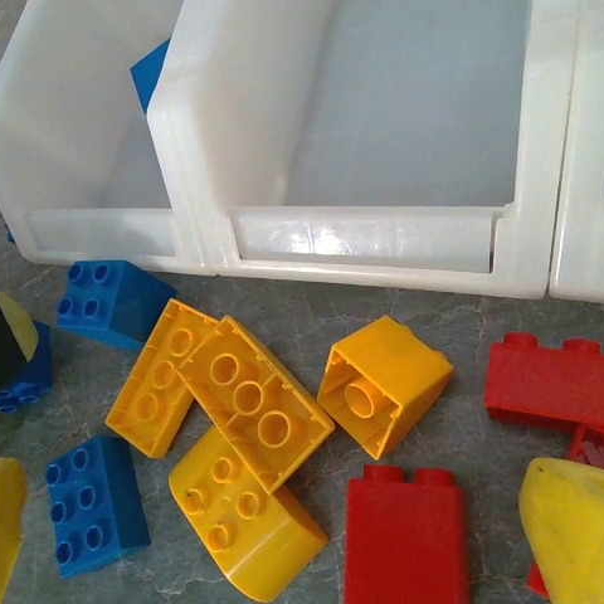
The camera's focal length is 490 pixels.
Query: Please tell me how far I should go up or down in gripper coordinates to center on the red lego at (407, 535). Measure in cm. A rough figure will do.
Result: Down: 5 centimeters.
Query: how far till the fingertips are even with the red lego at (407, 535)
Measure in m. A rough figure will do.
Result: 0.03 meters.
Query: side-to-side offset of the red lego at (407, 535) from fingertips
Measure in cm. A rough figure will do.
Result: Right: 4 centimeters.
